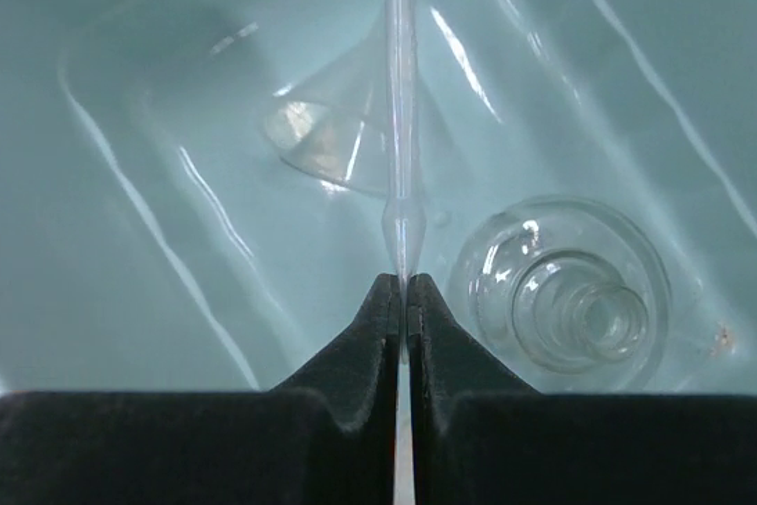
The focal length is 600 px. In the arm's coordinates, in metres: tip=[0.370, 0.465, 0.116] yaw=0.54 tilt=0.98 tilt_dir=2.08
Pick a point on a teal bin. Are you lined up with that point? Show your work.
Teal bin: at (703, 43)
Going straight down, the gripper lands at: (399, 279)
Gap right in the image ~ 0.111 m
Gap up in the image ~ 0.085 m
Image right, in the arm's axes = (cos(yaw), sin(yaw)) = (cos(0.54), sin(0.54)) = (0.858, 0.514)
Image up, in the arm's axes = (-sin(yaw), cos(yaw)) = (-0.514, 0.858)
Move = gap right * image right + gap up * image up = 0.111 * (0.858, 0.514) + 0.085 * (-0.514, 0.858) = (0.052, 0.130) m
Goal = tip + move = (0.370, 0.465) + (0.052, 0.130) = (0.422, 0.595) m
Distance to move = sqrt(0.052**2 + 0.130**2) = 0.140 m
Lined up (within 0.02 m)? 0.140 >= 0.02, so no
